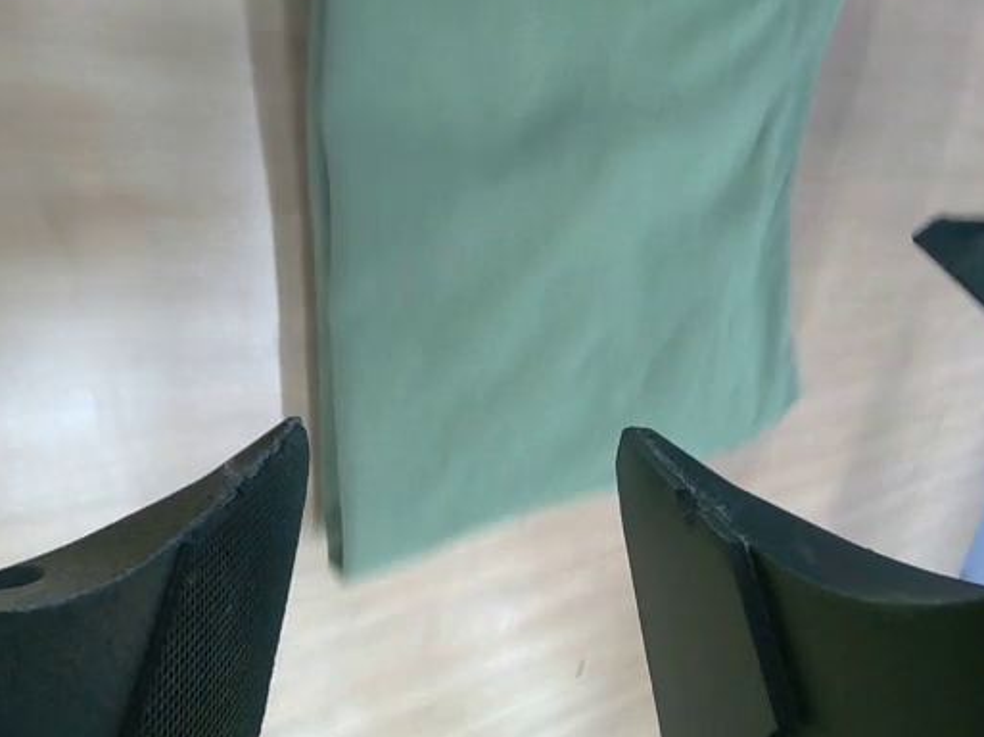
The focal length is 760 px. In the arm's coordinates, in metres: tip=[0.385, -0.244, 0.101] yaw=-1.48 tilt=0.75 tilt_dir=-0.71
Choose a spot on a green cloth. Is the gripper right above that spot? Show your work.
Green cloth: at (566, 68)
Going straight down, the gripper lands at: (299, 309)
Error right in the image ≈ 0.092 m
Error up in the image ≈ 0.065 m
Image right, in the arm's axes = (cos(yaw), sin(yaw)) = (cos(-1.48), sin(-1.48)) = (0.091, -0.996)
Image up, in the arm's axes = (-sin(yaw), cos(yaw)) = (0.996, 0.091)
Move = error right × image right + error up × image up = 0.092 × (0.091, -0.996) + 0.065 × (0.996, 0.091) = (0.073, -0.086) m
New position = tip + move = (0.385, -0.244) + (0.073, -0.086) = (0.458, -0.330) m
Length of the move = √(0.073² + (-0.086)²) = 0.113 m
Lined up (within 0.02 m)? 0.113 ≥ 0.02, so no
